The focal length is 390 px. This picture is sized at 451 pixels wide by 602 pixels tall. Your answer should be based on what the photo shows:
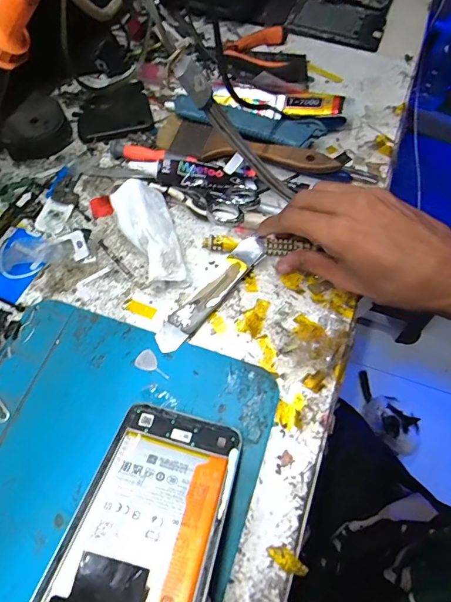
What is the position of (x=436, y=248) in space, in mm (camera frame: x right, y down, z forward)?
(130, -32, 243)

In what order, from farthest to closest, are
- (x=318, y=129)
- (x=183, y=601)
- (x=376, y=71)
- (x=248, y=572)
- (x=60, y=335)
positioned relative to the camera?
(x=376, y=71) > (x=318, y=129) > (x=60, y=335) > (x=248, y=572) > (x=183, y=601)

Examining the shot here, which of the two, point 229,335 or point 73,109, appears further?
point 73,109

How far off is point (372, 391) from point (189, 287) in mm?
1008

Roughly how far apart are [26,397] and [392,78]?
0.489m

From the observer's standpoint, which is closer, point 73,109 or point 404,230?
point 404,230

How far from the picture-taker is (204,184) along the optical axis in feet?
1.134

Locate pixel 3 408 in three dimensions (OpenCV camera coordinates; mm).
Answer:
(-150, 73, 266)

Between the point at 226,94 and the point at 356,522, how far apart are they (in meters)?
0.501

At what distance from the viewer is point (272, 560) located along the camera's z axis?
0.230 metres

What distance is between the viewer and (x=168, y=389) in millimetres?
274

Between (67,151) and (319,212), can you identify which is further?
(67,151)

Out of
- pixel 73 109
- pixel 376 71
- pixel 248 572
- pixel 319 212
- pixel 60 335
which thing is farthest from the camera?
pixel 376 71

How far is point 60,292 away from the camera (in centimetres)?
31.1

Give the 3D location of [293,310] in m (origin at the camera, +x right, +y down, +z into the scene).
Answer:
(0.053, 0.007, 0.305)

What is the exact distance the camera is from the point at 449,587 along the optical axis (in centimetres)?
29.4

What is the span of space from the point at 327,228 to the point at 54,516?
9.60 inches

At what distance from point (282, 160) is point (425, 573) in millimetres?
376

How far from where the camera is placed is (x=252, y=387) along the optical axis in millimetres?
275

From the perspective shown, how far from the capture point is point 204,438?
24.9 cm

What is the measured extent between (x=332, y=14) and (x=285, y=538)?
575 mm

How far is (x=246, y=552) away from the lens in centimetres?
23.2

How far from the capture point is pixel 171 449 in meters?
0.241
